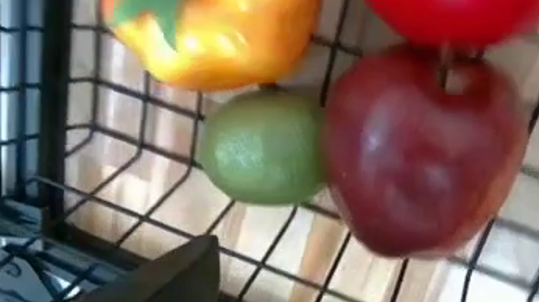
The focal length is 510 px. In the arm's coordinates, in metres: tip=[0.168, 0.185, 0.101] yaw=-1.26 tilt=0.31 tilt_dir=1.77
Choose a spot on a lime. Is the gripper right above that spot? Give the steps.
Lime: pixel (260, 142)
Where the gripper would land: (424, 184)
Offset right in the image ≈ -0.063 m
Offset up in the image ≈ 0.004 m
Image right, in the arm's axes = (cos(yaw), sin(yaw)) = (cos(-1.26), sin(-1.26)) = (0.306, -0.952)
Image up, in the arm's axes = (-sin(yaw), cos(yaw)) = (0.952, 0.306)
Move = offset right · image right + offset up · image up = -0.063 · (0.306, -0.952) + 0.004 · (0.952, 0.306) = (-0.015, 0.061) m
New position = tip + move = (0.168, 0.185) + (-0.015, 0.061) = (0.153, 0.246) m
Length of the move = √((-0.015)² + 0.061²) = 0.063 m
Lined up (within 0.02 m)? 0.063 ≥ 0.02, so no
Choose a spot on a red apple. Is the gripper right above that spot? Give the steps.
Red apple: pixel (426, 140)
Where the gripper would land: (424, 184)
Offset right in the image ≈ -0.001 m
Offset up in the image ≈ 0.014 m
Image right, in the arm's axes = (cos(yaw), sin(yaw)) = (cos(-1.26), sin(-1.26)) = (0.306, -0.952)
Image up, in the arm's axes = (-sin(yaw), cos(yaw)) = (0.952, 0.306)
Move = offset right · image right + offset up · image up = -0.001 · (0.306, -0.952) + 0.014 · (0.952, 0.306) = (0.013, 0.005) m
New position = tip + move = (0.168, 0.185) + (0.013, 0.005) = (0.181, 0.190) m
Length of the move = √(0.013² + 0.005²) = 0.014 m
Lined up (within 0.02 m)? 0.014 < 0.02, so yes
